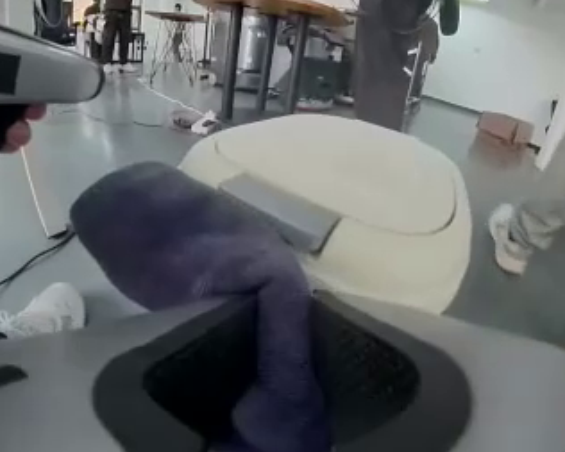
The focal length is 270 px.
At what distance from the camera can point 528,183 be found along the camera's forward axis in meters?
1.456

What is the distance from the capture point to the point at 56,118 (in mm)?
1213

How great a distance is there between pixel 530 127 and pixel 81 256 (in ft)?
11.790

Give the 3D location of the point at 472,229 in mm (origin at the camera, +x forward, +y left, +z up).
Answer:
(968, -758, -46)

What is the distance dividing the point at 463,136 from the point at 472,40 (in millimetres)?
3176

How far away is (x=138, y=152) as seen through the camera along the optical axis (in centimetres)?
104.6

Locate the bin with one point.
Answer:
[369, 192]

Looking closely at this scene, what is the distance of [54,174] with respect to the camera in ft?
2.599

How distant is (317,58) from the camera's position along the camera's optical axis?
6.153 feet

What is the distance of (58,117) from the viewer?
1.243 m

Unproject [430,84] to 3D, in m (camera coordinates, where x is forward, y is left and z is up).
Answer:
(4.397, -2.955, 2.643)

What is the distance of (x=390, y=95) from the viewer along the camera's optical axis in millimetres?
953

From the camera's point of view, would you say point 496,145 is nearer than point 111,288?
No

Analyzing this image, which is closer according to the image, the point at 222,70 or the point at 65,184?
the point at 65,184

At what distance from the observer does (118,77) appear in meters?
2.436

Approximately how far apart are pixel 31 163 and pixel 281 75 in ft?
6.838

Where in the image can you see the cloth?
[188, 238]

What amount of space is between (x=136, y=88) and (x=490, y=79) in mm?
5608

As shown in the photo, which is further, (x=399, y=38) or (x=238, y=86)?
(x=238, y=86)
